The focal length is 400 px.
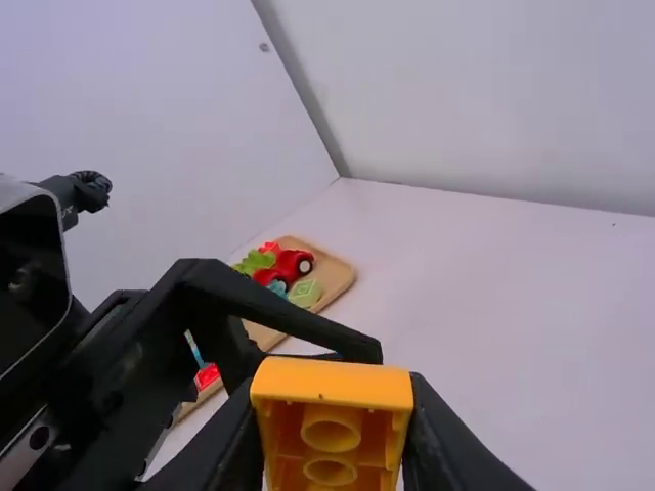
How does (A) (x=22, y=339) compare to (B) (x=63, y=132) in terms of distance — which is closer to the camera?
(A) (x=22, y=339)

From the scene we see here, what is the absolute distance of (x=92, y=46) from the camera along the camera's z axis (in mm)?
631

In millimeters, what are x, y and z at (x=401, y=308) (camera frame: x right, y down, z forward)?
(78, 63, 433)

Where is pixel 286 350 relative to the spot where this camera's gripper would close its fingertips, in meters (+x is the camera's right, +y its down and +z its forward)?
(-0.050, 0.081, 0.370)

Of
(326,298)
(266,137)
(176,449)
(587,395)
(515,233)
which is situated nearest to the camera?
(587,395)

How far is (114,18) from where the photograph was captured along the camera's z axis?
63.8cm

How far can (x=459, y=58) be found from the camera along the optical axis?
1.565 feet

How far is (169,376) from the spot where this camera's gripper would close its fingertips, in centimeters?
8.3

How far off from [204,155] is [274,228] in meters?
0.196

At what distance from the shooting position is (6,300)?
3.76 inches

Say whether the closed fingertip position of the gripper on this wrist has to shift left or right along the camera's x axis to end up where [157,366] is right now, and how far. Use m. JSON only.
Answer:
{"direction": "left", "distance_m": 0.062}

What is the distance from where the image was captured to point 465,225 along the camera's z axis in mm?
509

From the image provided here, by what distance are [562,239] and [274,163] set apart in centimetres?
56.2

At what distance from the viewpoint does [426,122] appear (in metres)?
0.589

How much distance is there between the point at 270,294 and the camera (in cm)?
15.5

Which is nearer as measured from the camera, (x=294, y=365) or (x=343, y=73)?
(x=294, y=365)

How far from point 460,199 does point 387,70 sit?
221mm

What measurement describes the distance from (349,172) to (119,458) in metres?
0.804

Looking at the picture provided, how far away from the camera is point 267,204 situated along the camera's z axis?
824mm

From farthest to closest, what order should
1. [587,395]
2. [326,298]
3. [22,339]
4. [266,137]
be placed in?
[266,137] > [326,298] > [587,395] > [22,339]

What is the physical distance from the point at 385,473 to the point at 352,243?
527 mm

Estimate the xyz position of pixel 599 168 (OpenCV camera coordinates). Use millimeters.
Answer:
(282, -86, 414)

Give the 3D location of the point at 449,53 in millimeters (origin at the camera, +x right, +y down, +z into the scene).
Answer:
(147, -239, 483)

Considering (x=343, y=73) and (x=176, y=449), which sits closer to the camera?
(x=176, y=449)

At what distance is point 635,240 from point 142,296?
409 mm

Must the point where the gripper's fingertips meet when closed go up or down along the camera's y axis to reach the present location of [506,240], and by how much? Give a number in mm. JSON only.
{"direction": "up", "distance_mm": 45}

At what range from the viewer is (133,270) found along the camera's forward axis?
0.723m
